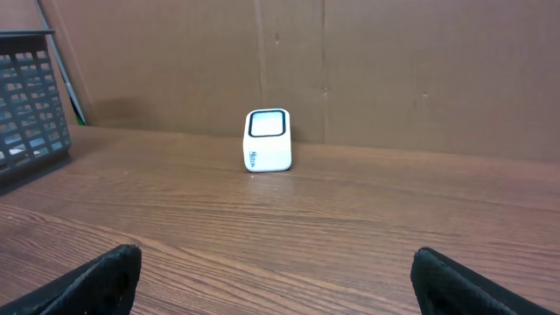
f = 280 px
1. Let's figure out how wide the scanner is. I need it in cm. Number only.
9.0
2. What distance is the scanner from the camera at, in cm? Number only.
52.5
3. What's the depth of the basket in this frame, in cm? Number only.
54.9
